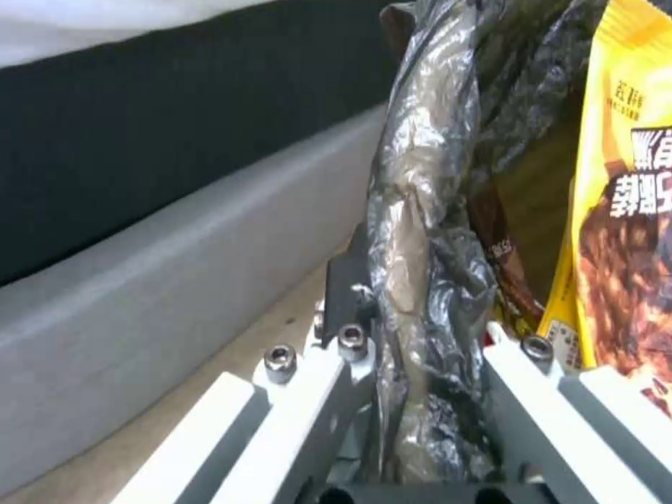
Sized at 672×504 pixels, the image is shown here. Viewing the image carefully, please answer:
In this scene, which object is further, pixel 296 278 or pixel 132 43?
pixel 296 278

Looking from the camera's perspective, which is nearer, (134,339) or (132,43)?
(132,43)

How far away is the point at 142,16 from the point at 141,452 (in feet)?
0.909

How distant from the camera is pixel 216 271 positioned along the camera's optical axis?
0.327m

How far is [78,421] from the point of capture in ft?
0.915

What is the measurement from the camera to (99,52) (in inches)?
8.92

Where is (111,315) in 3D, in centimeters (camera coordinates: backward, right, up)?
(-26.1, -16.9, -3.6)

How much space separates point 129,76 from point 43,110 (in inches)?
2.09

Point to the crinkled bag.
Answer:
(422, 228)

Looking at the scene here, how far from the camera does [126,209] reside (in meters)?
0.274

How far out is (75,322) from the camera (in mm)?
243

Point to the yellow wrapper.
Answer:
[631, 207]

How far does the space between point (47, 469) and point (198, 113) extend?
0.249 m

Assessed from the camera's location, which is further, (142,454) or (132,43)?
(142,454)

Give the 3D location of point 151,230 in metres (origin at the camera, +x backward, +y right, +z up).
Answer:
(-0.275, -0.145, 0.013)

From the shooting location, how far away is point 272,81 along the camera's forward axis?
31.9 centimetres

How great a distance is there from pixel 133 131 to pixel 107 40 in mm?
48

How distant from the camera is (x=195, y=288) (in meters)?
0.314

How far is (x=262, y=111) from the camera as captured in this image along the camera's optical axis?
1.059 feet
